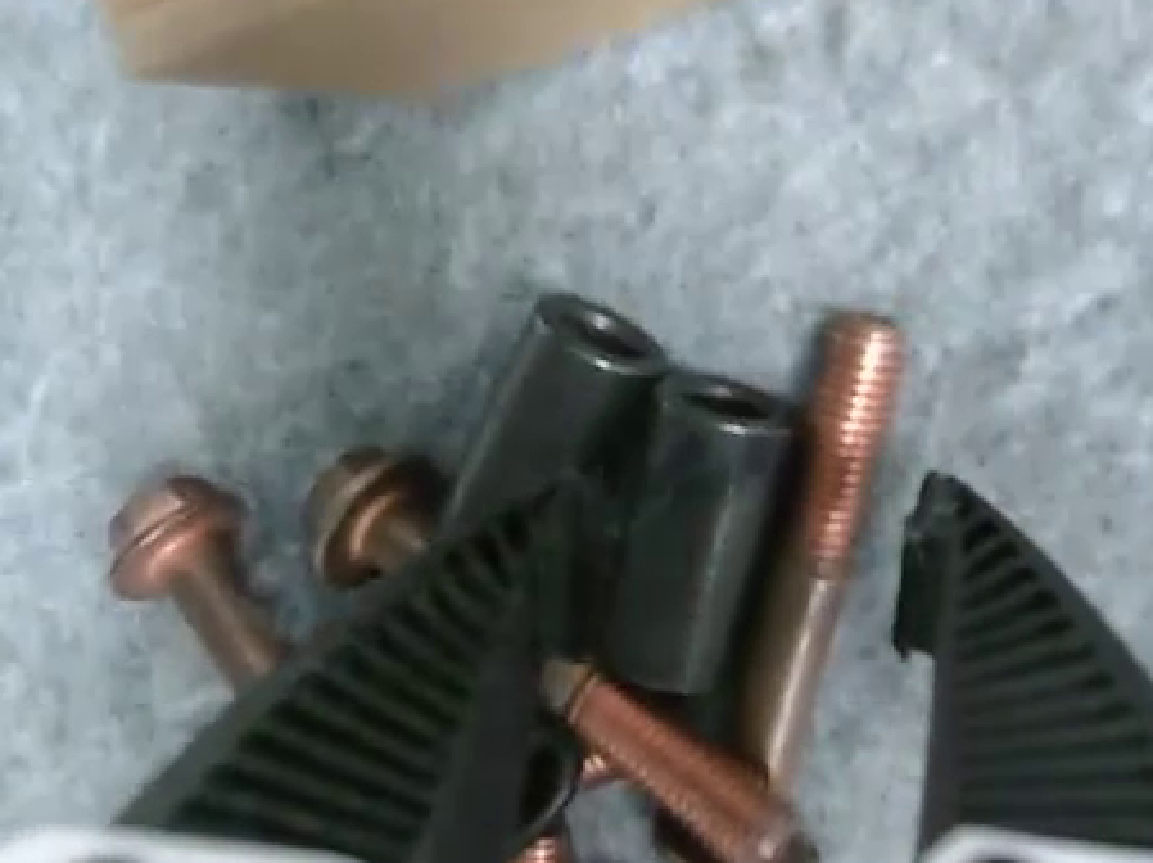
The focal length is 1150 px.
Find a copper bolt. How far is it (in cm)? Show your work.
Pixel: (173, 535)
Edge pixels: (157, 485), (213, 662)
Apparent span = √((213 - 157)² + (662 - 485)²) = 186 px
Physical span ≈ 2.7 cm
Distance from the camera = focal length × physical span / apparent span = 1150 × 2.7 / 186 = 16.7 cm
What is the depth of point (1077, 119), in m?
0.124
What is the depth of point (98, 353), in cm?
19.1
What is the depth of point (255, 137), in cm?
17.3
